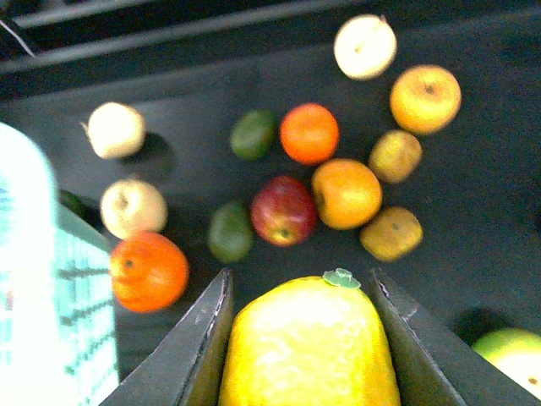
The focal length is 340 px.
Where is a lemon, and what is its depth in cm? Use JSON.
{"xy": [308, 346], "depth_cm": 7.3}
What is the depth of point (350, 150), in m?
0.52
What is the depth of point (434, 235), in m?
0.45
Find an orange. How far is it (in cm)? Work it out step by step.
Location: (149, 268)
Edge pixels: (149, 232), (149, 311)
Size in the image = 311 - 232 = 79 px
Physical size ~ 9.9 cm
Distance from the camera = focal length * physical size / size in the image = 340 * 9.9 / 79 = 42.6 cm
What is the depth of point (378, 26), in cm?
52.9
